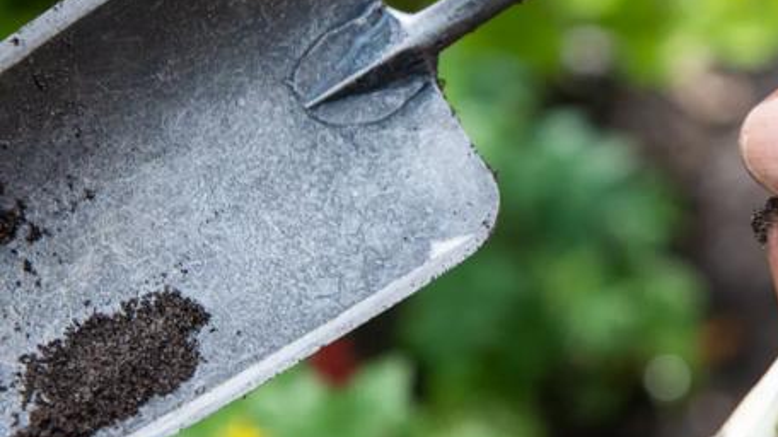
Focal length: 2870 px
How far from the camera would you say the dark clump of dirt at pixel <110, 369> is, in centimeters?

approx. 53.2cm

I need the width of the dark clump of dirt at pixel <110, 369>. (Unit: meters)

approx. 0.020m

